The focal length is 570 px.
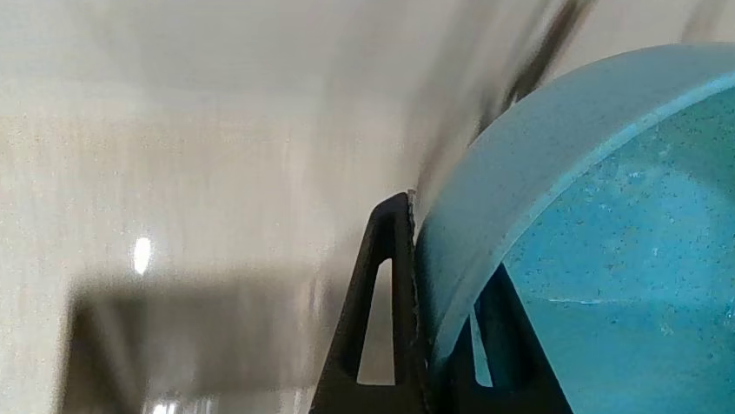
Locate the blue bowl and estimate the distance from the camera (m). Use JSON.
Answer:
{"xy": [675, 312], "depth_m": 0.155}

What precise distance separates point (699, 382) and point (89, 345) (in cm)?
31.6

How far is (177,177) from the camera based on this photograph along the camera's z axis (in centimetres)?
41.2

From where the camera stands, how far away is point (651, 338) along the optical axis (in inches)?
6.06

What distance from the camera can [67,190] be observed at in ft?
1.251

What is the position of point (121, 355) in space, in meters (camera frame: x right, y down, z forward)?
(-0.157, 0.095, 0.357)

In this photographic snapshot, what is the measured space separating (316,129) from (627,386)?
0.331 meters

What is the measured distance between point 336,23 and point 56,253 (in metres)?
0.229

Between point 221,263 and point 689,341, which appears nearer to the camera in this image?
point 689,341

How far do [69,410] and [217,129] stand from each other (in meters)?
0.210

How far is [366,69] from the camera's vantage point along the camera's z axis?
1.366 feet

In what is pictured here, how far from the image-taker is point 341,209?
432mm

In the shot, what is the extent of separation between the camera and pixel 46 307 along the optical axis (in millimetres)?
326

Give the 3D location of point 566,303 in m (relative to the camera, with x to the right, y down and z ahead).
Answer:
(0.055, 0.027, 0.157)

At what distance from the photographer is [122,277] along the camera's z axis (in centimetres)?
35.1

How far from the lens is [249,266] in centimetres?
37.9

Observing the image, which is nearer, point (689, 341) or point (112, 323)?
point (689, 341)
